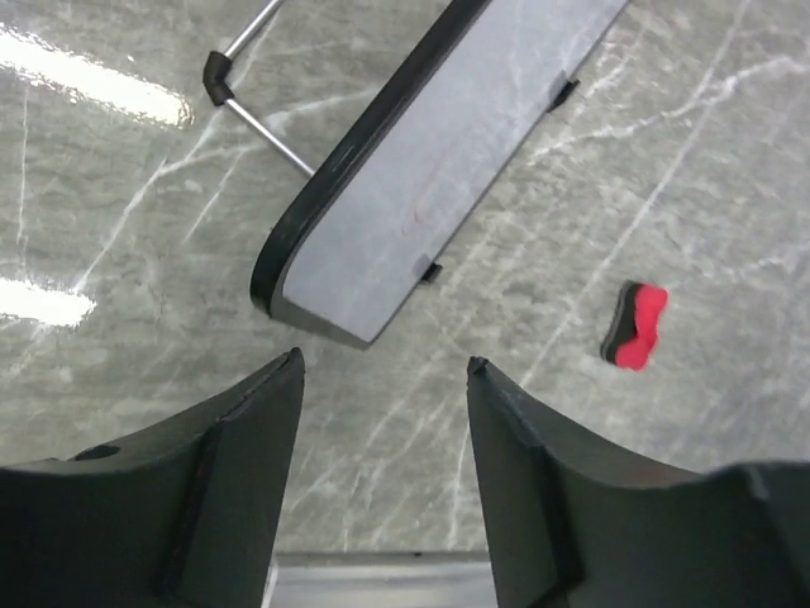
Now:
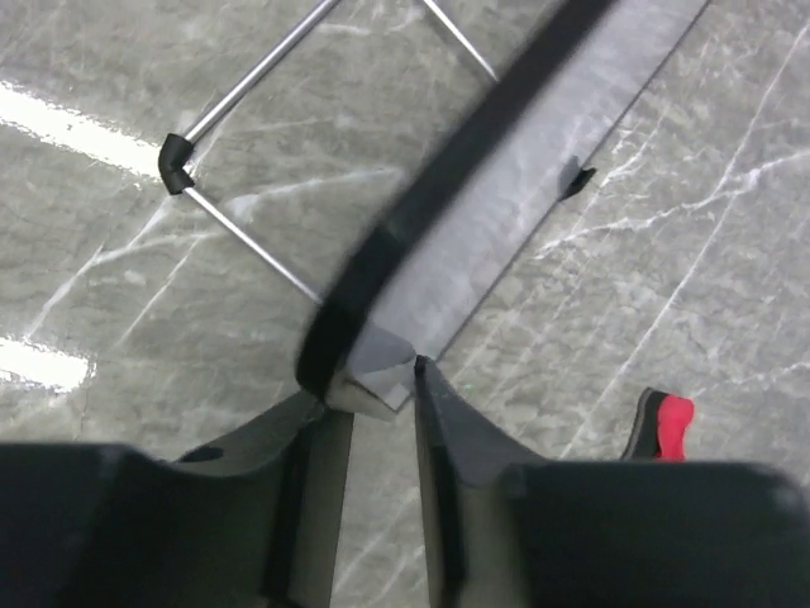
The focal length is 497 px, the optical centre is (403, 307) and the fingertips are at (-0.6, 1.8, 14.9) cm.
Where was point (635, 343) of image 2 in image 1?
[617, 241]
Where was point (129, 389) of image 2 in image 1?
[195, 279]
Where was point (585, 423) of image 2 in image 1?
[572, 311]
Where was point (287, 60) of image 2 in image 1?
out of view
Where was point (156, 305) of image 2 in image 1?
[212, 209]
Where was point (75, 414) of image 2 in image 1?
[155, 300]
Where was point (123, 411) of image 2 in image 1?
[192, 297]
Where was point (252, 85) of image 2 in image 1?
[277, 7]
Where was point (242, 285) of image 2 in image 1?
[279, 191]
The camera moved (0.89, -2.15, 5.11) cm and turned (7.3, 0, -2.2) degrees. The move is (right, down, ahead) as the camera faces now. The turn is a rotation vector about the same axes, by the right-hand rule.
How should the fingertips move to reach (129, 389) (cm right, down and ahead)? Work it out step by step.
Same point in image 1: (195, 279)
Lens distortion: small
Corrected for the turn = (195, 279) rotated by (-7.3, 0, 2.2) degrees = (195, 334)
Shift in x = 195 - 129 = 66 px
Pixels from centre = 195 - 403 = -208 px
Depth = (focal length * move right - pixels from centre * move ahead) / shift = (497 * 0.89 - (-208) * 5.11) / 66 = (442.33 - (-1062.88)) / 66 = 1505.21 / 66 = 22.8 cm
Right of the camera = (x - centre x) * depth / focal length = (129 - 403) * 22.8 / 497 = -12.6 cm
Down from the camera = (y - centre y) * depth / focal length = (389 - 307) * 22.8 / 497 = 3.8 cm
From the fingertips = (right, down, depth) - fingertips = (-12.6, 3.8, 22.8) - (-0.6, 1.8, 14.9) = (-12.0, 2.0, 7.9) cm
Between the fingers? no
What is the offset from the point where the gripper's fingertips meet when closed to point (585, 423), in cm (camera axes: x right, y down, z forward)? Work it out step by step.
Same point in image 1: (572, 311)
Lens distortion: small
Corrected for the turn = (572, 311) rotated by (-7.3, 0, 2.2) degrees = (572, 381)
Shift in y = 381 - 423 = -42 px
Pixels from centre = 381 - 307 = 74 px
Depth = (focal length * move down - pixels from centre * move ahead) / shift = (497 * (-2.15) - 74 * 5.11) / (-42) = (-1068.55 - 378.14) / (-42) = -1446.69 / (-42) = 34.4 cm
Right of the camera = (x - centre x) * depth / focal length = (585 - 403) * 34.4 / 497 = 12.6 cm
Down from the camera = (y - centre y) * depth / focal length = (423 - 307) * 34.4 / 497 = 8.0 cm
From the fingertips = (right, down, depth) - fingertips = (12.6, 8.0, 34.4) - (-0.6, 1.8, 14.9) = (13.2, 6.2, 19.5) cm
Between the fingers? no
